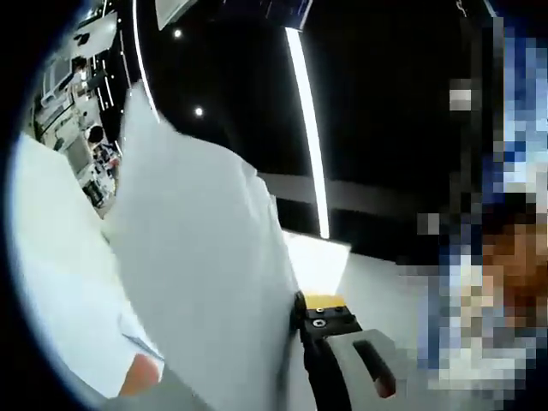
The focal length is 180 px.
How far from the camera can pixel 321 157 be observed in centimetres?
194.1

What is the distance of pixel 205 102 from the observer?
2370 mm

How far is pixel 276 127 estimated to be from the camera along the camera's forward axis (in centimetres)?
225.3

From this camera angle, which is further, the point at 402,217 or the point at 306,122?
the point at 402,217

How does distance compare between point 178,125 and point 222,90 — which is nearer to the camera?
point 222,90

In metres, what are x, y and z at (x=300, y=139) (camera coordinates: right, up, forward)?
(0.135, 0.881, 2.242)

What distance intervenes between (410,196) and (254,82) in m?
2.506

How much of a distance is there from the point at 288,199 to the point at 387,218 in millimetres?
1599

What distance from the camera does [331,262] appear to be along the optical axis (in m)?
2.663

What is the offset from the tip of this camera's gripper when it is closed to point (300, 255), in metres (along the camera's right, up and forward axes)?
(0.174, -0.759, 2.802)

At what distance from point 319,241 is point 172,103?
3.948 metres

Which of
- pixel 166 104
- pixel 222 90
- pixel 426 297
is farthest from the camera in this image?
pixel 166 104

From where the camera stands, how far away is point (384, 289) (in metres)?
2.016

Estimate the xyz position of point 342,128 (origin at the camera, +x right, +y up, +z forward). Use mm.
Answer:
(605, 901, 1895)

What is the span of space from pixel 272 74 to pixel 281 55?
28.9 cm

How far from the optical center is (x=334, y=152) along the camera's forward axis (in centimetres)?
213.9

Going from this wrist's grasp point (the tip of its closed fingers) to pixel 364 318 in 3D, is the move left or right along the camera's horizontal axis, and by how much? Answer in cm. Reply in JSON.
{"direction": "right", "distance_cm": 92.3}

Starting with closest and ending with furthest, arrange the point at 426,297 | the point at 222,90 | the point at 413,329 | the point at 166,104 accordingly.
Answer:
the point at 413,329, the point at 426,297, the point at 222,90, the point at 166,104

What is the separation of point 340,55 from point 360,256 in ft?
8.959

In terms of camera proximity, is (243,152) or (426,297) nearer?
(426,297)

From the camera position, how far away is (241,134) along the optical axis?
2.570 meters

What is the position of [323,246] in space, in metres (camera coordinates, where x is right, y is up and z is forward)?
(0.569, -0.669, 2.989)

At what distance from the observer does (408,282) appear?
1.959m

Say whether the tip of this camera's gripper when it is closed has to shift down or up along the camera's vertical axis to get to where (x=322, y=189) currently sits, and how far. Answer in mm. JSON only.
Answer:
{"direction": "up", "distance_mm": 261}

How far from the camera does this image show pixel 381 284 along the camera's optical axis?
6.870 ft

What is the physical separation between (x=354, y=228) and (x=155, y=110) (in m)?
4.604

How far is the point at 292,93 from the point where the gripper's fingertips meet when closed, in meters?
2.231
